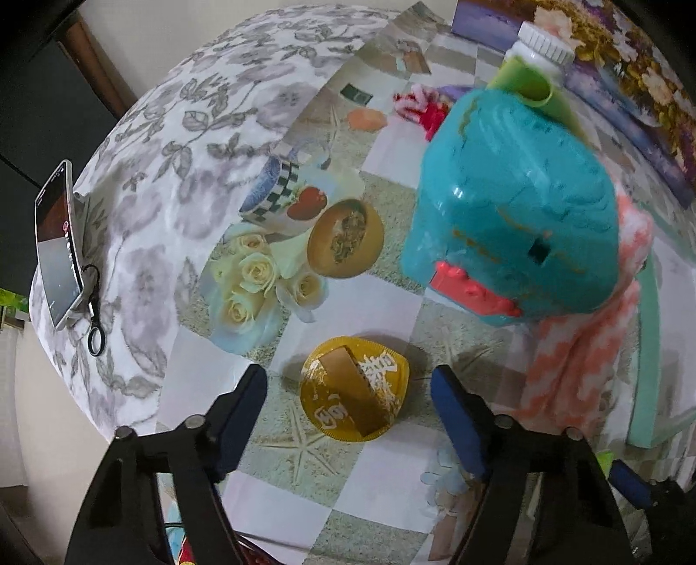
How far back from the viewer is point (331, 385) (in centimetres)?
11.5

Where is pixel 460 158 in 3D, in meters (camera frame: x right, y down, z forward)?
(0.032, -0.039, 0.063)

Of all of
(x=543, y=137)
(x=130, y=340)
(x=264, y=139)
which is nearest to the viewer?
(x=543, y=137)

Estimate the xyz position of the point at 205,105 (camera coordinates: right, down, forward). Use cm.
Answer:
(-14.5, -19.9, 19.1)

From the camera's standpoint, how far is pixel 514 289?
78mm

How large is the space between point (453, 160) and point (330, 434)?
4.74 inches

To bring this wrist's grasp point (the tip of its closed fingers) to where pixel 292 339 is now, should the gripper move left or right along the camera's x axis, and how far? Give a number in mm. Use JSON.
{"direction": "left", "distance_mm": 28}

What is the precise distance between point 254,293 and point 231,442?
83 mm

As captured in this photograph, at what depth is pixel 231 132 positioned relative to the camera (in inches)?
6.96

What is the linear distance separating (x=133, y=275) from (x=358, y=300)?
0.168 m

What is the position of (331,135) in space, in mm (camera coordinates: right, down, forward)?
(-11, -116, 164)

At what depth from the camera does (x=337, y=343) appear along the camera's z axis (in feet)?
0.393

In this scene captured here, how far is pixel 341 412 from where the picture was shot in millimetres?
114

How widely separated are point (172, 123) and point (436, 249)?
11.43 inches

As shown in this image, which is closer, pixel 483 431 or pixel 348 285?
pixel 483 431

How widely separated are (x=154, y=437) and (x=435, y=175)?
118 millimetres

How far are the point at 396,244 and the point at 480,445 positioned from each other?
0.376 feet

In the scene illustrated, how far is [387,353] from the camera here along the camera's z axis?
0.393 ft

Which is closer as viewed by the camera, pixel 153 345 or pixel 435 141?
pixel 435 141

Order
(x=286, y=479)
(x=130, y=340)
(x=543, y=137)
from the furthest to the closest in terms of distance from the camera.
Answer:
(x=130, y=340)
(x=286, y=479)
(x=543, y=137)

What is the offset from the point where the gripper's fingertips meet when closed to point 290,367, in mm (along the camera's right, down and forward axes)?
(-28, 1, 2)

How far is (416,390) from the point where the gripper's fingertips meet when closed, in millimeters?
40

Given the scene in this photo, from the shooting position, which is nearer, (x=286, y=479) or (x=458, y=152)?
(x=458, y=152)

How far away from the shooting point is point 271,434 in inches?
4.96

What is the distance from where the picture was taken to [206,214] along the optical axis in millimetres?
159

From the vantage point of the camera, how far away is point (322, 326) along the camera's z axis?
0.137m

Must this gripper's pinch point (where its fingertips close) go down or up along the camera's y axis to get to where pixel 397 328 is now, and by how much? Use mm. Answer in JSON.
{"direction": "up", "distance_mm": 19}
